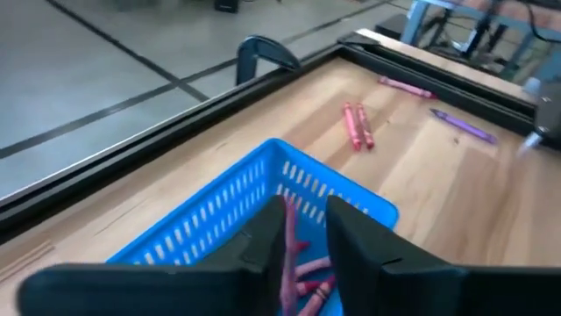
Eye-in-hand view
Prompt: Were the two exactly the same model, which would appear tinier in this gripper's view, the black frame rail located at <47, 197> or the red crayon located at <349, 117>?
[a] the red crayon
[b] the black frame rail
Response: [a]

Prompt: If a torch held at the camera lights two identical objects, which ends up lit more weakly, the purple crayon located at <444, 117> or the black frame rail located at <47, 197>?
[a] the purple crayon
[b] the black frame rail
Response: [a]

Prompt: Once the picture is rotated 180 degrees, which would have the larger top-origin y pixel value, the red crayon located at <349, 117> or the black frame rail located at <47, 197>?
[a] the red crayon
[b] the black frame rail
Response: [a]

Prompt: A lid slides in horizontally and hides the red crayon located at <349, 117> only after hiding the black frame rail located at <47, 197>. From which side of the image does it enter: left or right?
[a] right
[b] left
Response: [b]

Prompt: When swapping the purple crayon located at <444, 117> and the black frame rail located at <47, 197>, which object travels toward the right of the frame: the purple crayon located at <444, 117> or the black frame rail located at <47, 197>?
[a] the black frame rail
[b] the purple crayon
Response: [a]

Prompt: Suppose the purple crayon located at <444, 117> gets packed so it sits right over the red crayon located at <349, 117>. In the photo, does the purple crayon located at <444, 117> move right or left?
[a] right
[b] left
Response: [b]

